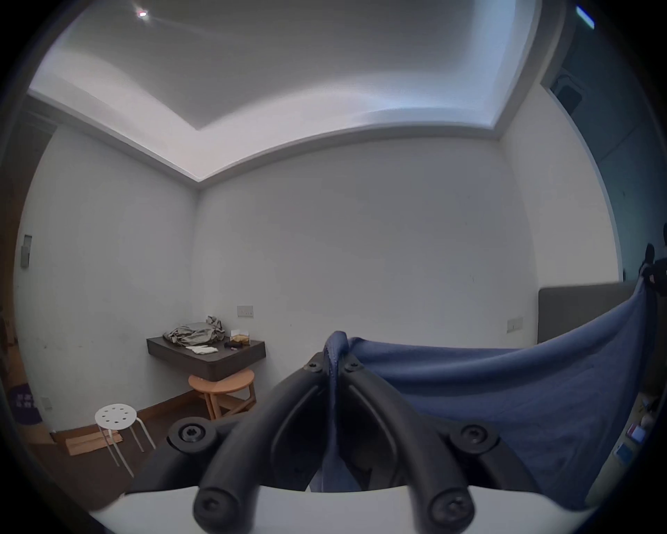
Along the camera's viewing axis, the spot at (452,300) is 1.213 meters out.
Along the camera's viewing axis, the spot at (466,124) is 1.132 meters out.
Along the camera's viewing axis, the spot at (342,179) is 1.487 meters out.
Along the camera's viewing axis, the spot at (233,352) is 1.175 meters out.
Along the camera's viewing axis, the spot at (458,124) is 1.149 meters out.
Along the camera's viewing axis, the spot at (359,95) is 1.293 meters out.
